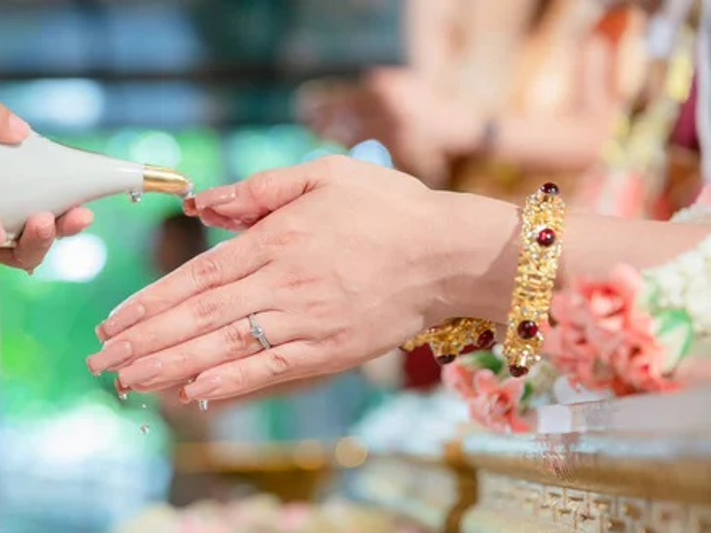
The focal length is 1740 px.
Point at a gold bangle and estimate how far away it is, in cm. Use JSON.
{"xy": [534, 277], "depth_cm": 68.1}
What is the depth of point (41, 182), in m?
0.71
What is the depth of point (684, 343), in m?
0.57
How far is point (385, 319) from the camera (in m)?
0.71
